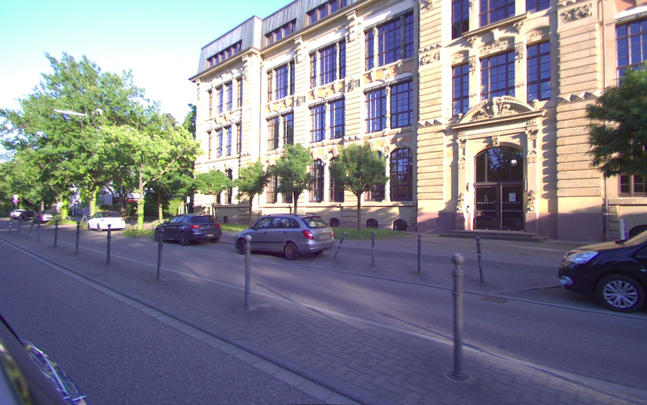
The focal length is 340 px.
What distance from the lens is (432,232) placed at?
20.4 meters

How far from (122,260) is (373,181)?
1204cm

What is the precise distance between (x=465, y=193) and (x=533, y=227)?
12.5ft

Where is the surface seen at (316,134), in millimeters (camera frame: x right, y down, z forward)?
(-192, -5687, 29660)

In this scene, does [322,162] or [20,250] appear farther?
[322,162]

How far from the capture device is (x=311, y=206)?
2768cm

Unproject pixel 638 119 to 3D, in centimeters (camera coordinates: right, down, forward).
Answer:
(929, -229, 978)

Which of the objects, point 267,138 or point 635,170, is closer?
point 635,170

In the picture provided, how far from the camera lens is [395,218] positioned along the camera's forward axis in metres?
22.7

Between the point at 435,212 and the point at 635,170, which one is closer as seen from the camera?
the point at 635,170

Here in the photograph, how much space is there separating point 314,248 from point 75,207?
7235 centimetres

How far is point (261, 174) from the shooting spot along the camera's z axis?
24.7 meters

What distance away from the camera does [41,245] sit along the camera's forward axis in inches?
534

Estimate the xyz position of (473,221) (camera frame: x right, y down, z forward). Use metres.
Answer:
(8.93, 1.12, 19.41)

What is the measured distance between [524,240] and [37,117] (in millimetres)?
32065

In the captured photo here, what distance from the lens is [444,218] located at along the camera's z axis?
65.8 feet

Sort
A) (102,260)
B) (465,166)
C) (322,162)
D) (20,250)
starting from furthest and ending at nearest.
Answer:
(322,162)
(465,166)
(20,250)
(102,260)

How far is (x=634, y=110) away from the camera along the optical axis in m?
9.85

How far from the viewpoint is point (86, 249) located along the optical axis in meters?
12.5

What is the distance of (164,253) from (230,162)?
77.0 feet

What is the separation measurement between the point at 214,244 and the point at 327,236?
676cm

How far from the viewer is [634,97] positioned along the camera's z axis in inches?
393

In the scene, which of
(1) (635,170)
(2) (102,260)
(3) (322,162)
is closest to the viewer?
(2) (102,260)
